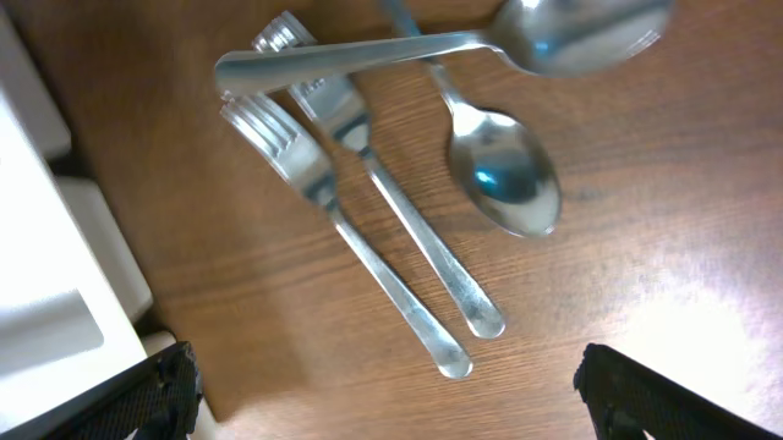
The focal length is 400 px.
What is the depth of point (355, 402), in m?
0.245
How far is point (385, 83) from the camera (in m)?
0.194
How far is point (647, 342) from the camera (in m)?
0.205
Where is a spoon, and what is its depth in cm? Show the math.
Position in the image: (556, 37)
Edges: (224, 56), (662, 31)
Apparent size = sqrt((662 - 224)^2 + (56 - 31)^2) = 439 px
True size: about 20.6 cm
Distance = focal length * true size / apparent size = 400 * 20.6 / 439 = 18.8 cm
